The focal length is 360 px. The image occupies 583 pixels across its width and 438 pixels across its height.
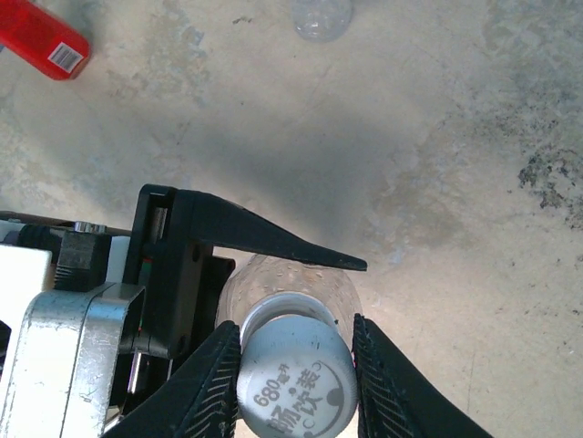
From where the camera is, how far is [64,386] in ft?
0.30

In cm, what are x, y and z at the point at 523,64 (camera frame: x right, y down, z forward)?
(21.7, -14.3, 33.1)

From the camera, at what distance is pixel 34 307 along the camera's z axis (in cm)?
9.5

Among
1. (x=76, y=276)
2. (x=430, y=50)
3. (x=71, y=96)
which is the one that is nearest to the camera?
(x=76, y=276)

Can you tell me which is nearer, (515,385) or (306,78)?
(515,385)

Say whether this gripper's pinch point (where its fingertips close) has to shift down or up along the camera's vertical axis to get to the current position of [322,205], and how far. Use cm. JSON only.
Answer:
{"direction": "up", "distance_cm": 4.4}

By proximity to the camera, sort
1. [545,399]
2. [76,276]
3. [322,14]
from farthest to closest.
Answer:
1. [322,14]
2. [545,399]
3. [76,276]

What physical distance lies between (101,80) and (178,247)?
38.1 cm

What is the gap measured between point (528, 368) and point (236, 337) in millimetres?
323

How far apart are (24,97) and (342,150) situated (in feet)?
1.30

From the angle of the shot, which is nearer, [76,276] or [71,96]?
[76,276]

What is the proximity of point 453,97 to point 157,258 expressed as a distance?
0.32 metres

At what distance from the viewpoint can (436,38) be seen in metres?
0.35

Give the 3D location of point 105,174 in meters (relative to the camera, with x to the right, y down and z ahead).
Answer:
(-0.212, -0.048, 0.403)

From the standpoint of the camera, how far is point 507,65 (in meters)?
0.33

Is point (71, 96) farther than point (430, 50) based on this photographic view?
Yes

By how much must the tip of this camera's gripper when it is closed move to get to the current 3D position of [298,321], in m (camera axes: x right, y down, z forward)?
(0.000, -0.006, -0.003)

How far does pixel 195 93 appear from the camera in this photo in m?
0.39

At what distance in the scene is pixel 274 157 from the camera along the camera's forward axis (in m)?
0.37

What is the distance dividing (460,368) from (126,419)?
1.088 feet

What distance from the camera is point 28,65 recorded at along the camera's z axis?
43.9 cm

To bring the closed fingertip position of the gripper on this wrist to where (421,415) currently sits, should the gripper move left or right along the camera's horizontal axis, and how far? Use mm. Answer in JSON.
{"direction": "right", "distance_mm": 18}

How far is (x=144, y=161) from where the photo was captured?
0.40 m

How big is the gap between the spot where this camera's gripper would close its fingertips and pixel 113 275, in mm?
69

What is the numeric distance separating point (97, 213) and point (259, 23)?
0.28 m

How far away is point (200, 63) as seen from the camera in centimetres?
39.4

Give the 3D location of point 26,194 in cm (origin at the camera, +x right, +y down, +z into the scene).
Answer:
(-31.6, -2.6, 42.1)
